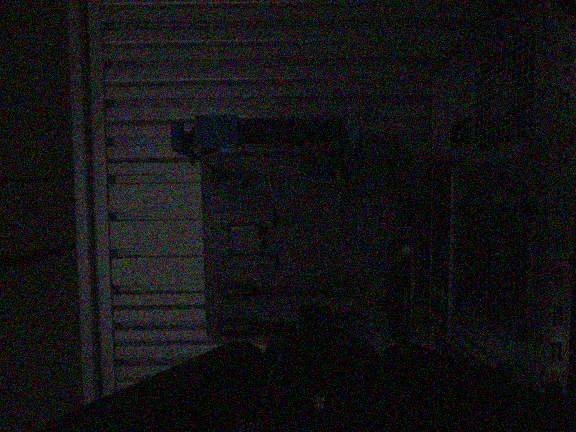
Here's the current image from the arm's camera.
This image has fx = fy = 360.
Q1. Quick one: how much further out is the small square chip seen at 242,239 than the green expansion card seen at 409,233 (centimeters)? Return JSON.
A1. {"result_cm": 5.4}

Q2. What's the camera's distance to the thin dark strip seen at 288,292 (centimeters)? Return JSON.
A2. {"result_cm": 37.0}

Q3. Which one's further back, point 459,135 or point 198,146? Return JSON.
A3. {"result": "point 459,135"}

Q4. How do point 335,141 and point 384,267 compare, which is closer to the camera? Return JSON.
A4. {"result": "point 335,141"}

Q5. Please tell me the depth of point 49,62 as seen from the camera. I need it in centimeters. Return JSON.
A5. {"result_cm": 114.3}

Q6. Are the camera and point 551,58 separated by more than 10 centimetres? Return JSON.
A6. {"result": true}

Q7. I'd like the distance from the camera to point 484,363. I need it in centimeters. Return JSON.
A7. {"result_cm": 27.1}

